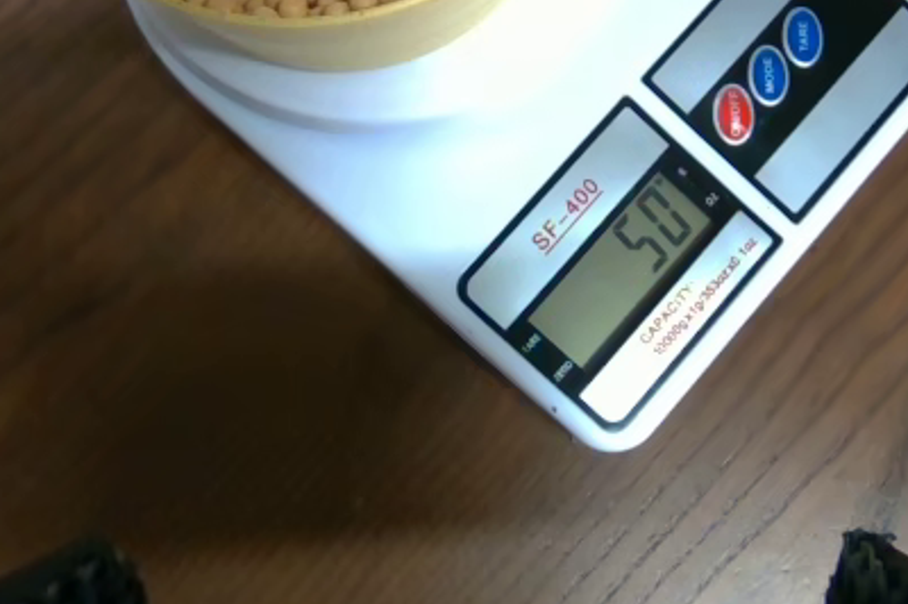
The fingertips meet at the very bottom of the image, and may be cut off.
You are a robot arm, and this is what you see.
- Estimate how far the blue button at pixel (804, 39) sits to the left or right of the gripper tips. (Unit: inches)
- Roughly 3.3in right for the blue button at pixel (804, 39).
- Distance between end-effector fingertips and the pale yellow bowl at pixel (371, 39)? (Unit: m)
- It measures 0.109m.
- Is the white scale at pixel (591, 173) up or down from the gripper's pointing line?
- In gripper coordinates, the vertical direction toward the white scale at pixel (591, 173) is up.
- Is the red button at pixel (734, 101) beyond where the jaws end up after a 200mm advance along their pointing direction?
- No.
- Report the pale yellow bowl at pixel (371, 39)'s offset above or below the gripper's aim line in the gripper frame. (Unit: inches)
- The up/down offset of the pale yellow bowl at pixel (371, 39) from the tool axis, in the gripper's frame, is 2.3in up.
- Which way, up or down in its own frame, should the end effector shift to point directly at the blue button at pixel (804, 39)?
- To aim directly at the blue button at pixel (804, 39), the end effector must shift, in its own frame, up.
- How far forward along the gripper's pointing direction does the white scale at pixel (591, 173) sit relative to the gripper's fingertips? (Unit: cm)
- It's 11.0cm.
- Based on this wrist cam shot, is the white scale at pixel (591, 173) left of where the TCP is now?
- No.
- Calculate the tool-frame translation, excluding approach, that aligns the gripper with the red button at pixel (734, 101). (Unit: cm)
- To line the gripper up with the red button at pixel (734, 101) in its own frame, it should move 6.3cm right and 4.1cm up.
